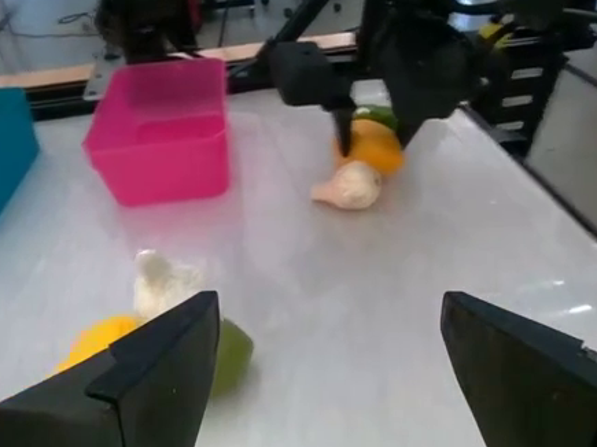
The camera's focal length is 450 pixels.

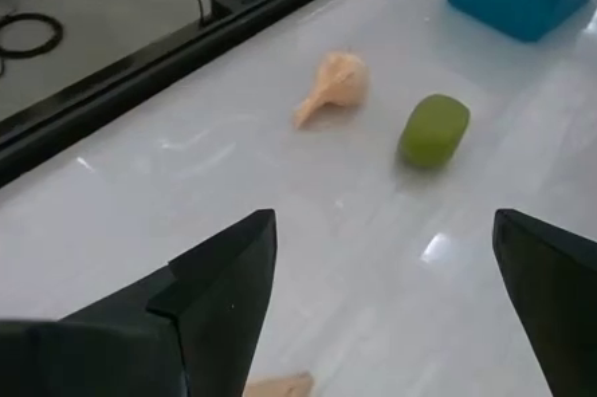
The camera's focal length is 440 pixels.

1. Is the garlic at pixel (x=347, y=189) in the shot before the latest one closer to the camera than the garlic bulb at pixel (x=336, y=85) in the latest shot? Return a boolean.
false
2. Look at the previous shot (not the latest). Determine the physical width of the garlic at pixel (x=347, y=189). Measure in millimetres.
49 mm
